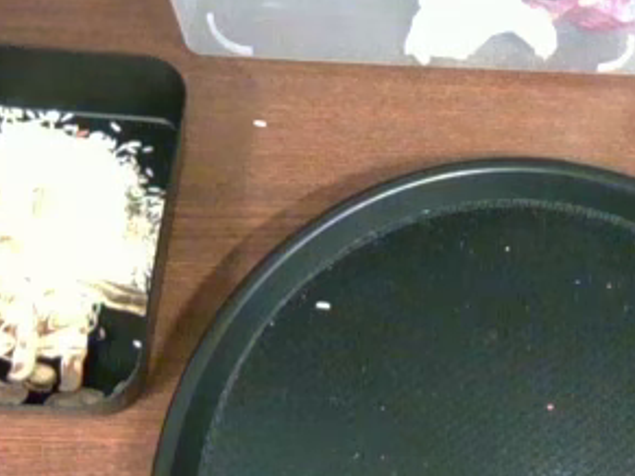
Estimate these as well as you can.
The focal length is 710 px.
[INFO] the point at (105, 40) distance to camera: 44.7 cm
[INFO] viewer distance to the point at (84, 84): 39.7 cm
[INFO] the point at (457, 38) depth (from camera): 41.1 cm
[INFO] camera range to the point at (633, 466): 32.2 cm
